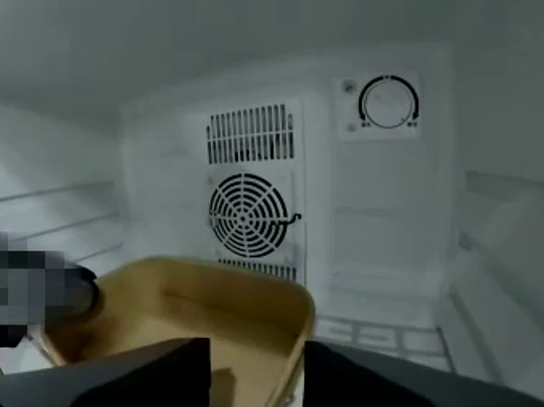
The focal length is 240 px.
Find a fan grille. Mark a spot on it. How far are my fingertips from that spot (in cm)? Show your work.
Where the fingertips would meet: pixel (235, 338), depth ≈ 10.7 cm
Fan grille: pixel (251, 219), depth ≈ 21.9 cm
Ahead = object depth − fingertip depth = 21.9 − 10.7 = 11.2 cm
Right of the fingertips ≈ 0.8 cm
Down from the fingertips ≈ -5.8 cm
Total distance = √(ahead² + right² + down²) = √(11.2² + 0.8² + (-5.8)²) = 12.6 cm
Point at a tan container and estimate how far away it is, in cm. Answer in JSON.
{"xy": [255, 319], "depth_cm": 15.0}
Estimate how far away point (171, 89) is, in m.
0.230
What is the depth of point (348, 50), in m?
0.155
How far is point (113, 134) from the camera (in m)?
0.266
